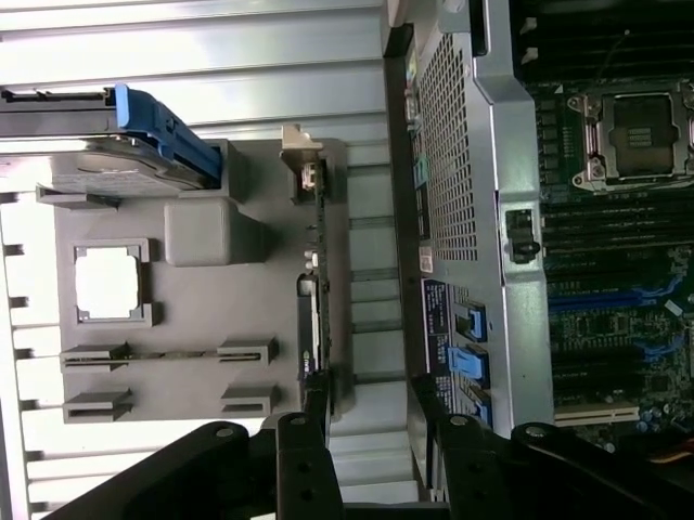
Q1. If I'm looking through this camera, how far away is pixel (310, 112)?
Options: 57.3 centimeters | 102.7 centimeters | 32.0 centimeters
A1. 32.0 centimeters

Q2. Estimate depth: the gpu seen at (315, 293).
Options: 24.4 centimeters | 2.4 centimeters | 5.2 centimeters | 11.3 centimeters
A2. 24.4 centimeters

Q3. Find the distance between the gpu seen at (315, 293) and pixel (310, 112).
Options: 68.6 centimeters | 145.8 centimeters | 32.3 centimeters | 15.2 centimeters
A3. 15.2 centimeters

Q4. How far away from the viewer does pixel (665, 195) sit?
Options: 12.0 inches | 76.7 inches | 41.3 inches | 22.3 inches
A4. 12.0 inches

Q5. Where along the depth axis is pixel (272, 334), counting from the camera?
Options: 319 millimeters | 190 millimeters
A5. 319 millimeters

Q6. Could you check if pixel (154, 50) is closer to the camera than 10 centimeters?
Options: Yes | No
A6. No

